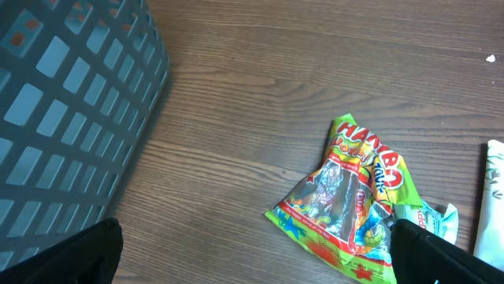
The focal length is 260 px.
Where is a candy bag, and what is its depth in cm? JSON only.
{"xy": [333, 214], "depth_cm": 26.6}
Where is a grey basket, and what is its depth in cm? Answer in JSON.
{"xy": [84, 66], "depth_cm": 19.8}
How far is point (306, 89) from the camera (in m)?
0.353
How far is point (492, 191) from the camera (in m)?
0.276
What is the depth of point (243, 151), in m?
0.334
